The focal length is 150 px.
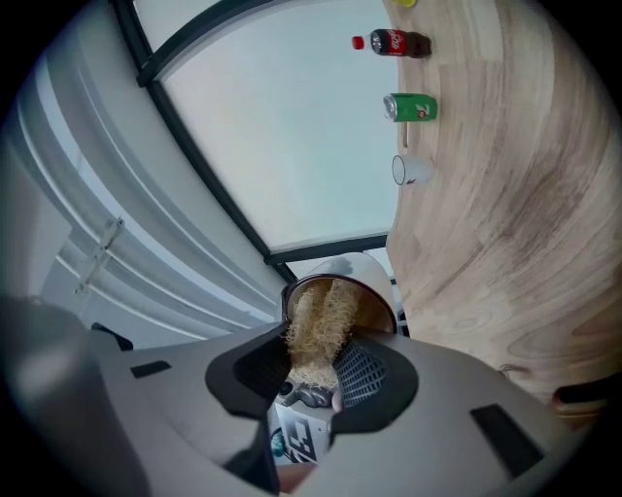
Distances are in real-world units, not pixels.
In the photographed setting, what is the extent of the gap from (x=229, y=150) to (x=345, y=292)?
3.226 ft

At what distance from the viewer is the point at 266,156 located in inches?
28.89

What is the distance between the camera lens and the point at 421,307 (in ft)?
1.52

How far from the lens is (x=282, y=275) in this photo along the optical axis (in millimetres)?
1651

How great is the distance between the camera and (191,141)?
23.51 inches

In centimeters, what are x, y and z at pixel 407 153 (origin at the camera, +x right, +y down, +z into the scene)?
(31.2, -31.8, 37.8)

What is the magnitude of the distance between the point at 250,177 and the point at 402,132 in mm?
840

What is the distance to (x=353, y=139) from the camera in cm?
64.8

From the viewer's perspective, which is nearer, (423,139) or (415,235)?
(423,139)

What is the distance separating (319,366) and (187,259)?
3.423ft

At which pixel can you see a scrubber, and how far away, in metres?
[318,319], 0.096 metres

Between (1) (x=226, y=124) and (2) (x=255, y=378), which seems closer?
(2) (x=255, y=378)

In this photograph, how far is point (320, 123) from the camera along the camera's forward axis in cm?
59.6

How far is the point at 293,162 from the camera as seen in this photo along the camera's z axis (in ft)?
2.51

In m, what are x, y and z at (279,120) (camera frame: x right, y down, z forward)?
(-0.164, -0.653, 0.584)

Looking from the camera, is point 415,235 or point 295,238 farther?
point 295,238

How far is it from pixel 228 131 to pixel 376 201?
1015 millimetres

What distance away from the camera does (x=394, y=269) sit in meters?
0.77
